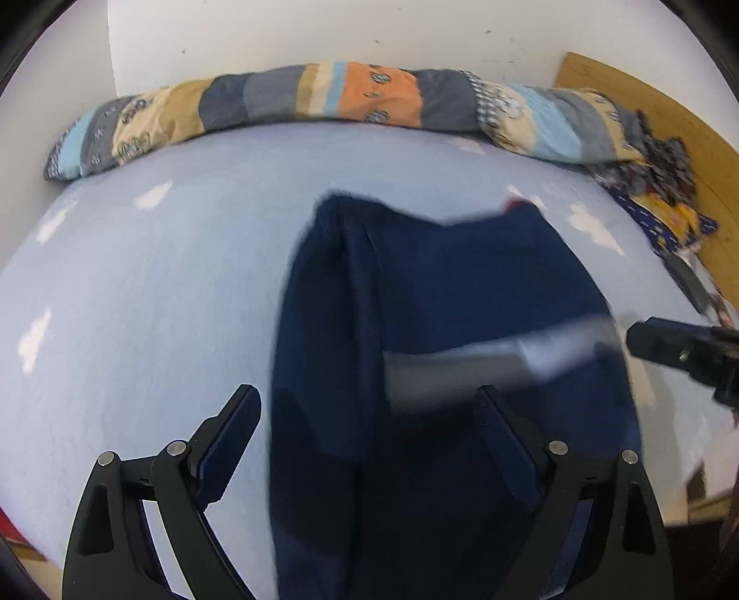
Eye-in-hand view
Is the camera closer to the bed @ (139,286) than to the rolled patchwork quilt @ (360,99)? Yes.
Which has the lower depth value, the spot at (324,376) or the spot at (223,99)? The spot at (324,376).
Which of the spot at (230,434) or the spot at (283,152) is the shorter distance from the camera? The spot at (230,434).
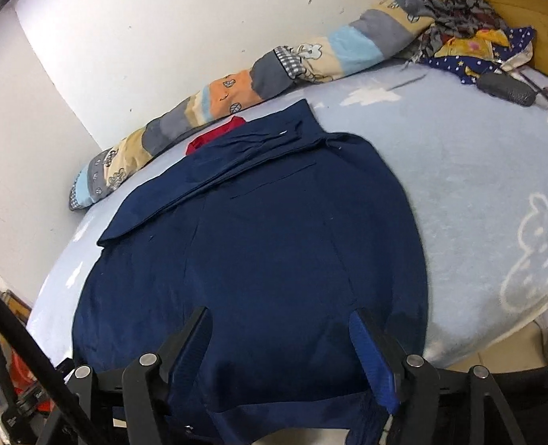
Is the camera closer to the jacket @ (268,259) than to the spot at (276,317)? No.
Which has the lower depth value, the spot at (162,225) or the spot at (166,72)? The spot at (162,225).
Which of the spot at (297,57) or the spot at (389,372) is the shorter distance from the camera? The spot at (389,372).
